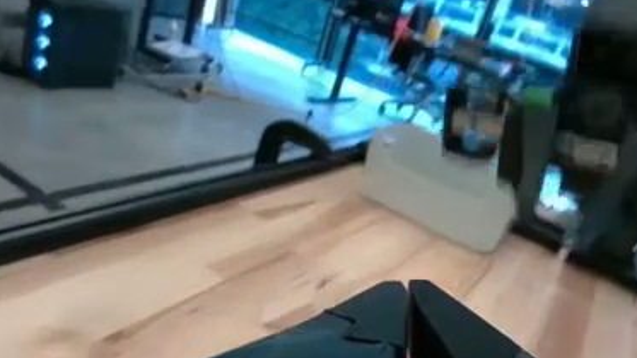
Is pixel [19, 186] nearer to the point the photo was taken from than pixel [320, 326]? no
How much distance lies between pixel [320, 326] and pixel [175, 285], point to point? Estimated: 0.345 metres.
Given 0.6 metres, is pixel [175, 285] nearer the camera than that? yes
How far is pixel [402, 28] from me, looking through this camera? Maybe 4.161 metres.
